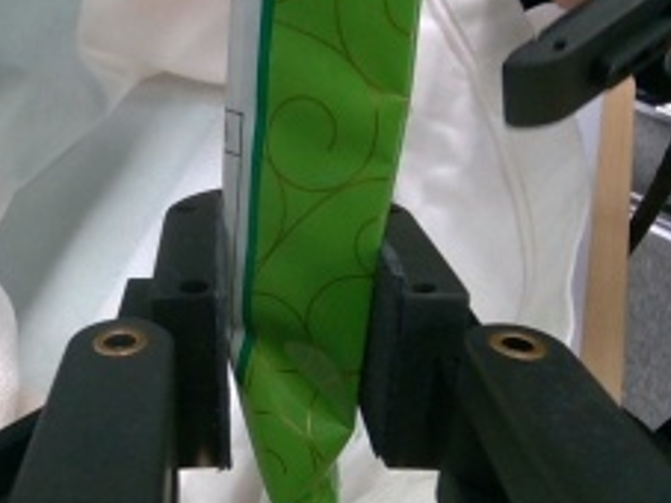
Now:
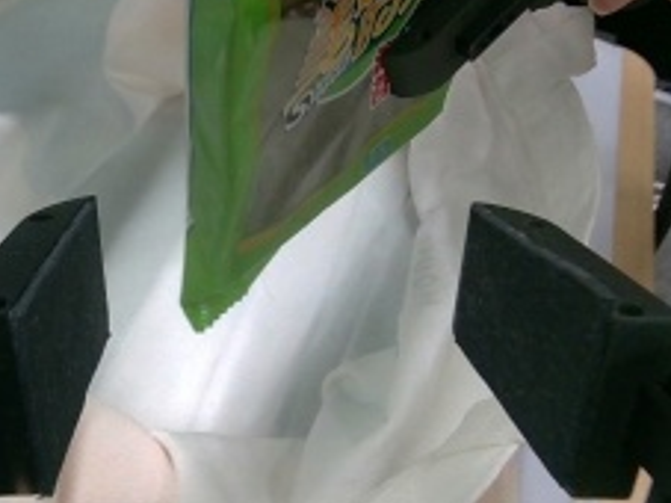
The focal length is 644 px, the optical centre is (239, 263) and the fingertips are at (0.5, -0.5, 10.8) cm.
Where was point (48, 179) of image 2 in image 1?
[11, 161]
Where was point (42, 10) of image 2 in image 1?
out of view
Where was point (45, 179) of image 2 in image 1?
[8, 161]
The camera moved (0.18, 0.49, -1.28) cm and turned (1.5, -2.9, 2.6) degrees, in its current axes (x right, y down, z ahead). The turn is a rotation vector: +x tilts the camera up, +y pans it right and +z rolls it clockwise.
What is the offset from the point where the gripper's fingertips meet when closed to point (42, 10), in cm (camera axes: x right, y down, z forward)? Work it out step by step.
Same point in image 1: out of view, so can't triangulate
Depth by eye: about 21.6 cm
Right of the camera = (x - centre x) * depth / focal length = (42 - 239) * 21.6 / 644 = -6.6 cm
Down from the camera = (y - centre y) * depth / focal length = (10 - 263) * 21.6 / 644 = -8.5 cm
Offset = (right, down, depth) - fingertips = (-6.6, -8.5, 21.6) - (0.5, -0.5, 10.8) = (-7.1, -8.0, 10.8) cm
Between the fingers? no
